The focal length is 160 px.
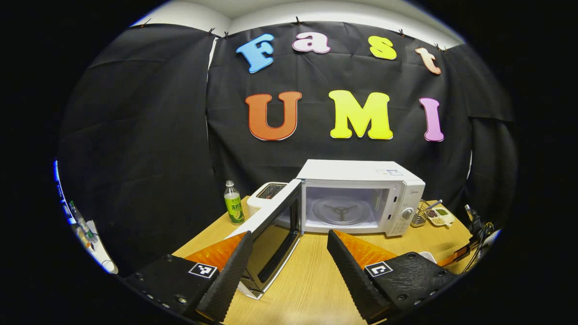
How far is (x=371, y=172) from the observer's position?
43.5 cm

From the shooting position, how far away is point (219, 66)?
28.24 inches

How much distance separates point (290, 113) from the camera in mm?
731

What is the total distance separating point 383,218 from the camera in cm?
39.8

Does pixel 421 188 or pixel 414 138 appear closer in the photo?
pixel 421 188

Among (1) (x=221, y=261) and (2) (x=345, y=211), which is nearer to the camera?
(1) (x=221, y=261)

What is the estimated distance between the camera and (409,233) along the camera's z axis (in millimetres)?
378

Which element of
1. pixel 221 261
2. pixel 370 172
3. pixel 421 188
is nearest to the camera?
pixel 221 261

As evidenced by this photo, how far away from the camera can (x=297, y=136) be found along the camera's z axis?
2.447 feet

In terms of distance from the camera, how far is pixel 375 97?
644mm

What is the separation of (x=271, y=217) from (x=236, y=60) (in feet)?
3.165

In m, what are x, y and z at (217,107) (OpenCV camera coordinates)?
(-0.402, -0.355, 0.765)

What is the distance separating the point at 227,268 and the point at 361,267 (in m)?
0.085

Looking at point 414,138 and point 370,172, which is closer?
point 370,172

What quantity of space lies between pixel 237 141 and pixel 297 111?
355 millimetres

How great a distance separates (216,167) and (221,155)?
0.087m

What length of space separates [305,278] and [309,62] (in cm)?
101.1

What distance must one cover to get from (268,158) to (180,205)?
0.551m

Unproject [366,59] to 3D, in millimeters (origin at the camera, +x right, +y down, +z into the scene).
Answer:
(419, -652, 602)

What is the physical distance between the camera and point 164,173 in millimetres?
563

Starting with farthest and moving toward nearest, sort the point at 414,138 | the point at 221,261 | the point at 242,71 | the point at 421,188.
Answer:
the point at 242,71, the point at 414,138, the point at 421,188, the point at 221,261

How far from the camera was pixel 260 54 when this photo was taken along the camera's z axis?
68.5 cm

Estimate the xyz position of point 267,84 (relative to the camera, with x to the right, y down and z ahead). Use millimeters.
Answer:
(-118, -465, 723)
